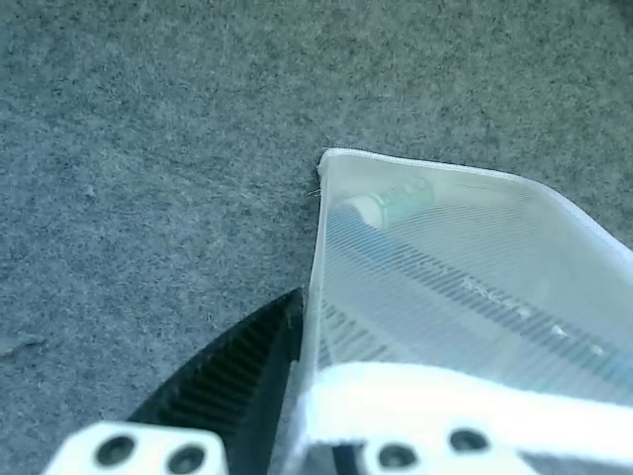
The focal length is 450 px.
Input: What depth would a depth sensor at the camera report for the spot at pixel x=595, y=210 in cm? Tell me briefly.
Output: Maybe 26 cm.
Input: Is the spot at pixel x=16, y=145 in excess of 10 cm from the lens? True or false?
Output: True.
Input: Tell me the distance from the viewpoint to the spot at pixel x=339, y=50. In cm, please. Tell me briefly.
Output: Somewhere near 25 cm.
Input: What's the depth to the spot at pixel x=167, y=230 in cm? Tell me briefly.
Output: Roughly 26 cm.
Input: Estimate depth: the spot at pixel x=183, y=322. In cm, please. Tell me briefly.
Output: About 26 cm.
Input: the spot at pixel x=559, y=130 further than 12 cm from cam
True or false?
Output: True.
